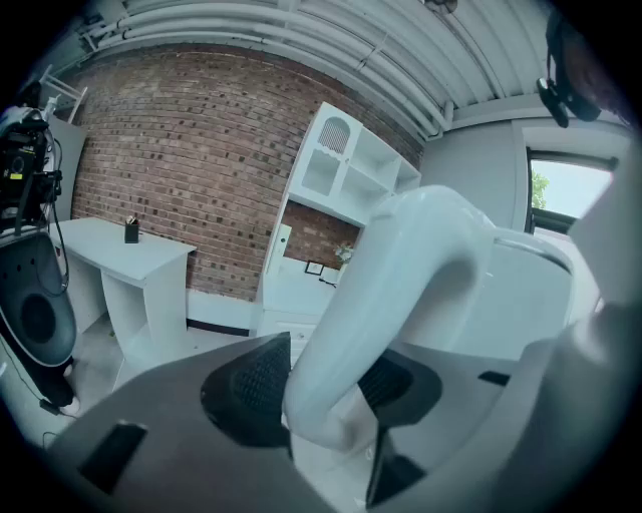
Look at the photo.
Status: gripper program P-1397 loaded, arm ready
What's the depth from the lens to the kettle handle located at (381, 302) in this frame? About 53 mm
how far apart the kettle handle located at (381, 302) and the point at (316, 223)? About 1258 mm
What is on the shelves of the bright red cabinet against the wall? The cabinet against the wall is white, not bright red.
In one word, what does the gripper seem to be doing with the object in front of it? Grasping
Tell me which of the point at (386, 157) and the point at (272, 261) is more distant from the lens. The point at (386, 157)
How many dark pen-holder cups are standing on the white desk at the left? Just one
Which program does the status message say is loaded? The loaded program is P-1397.
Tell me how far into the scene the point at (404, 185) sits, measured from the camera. About 1269 mm
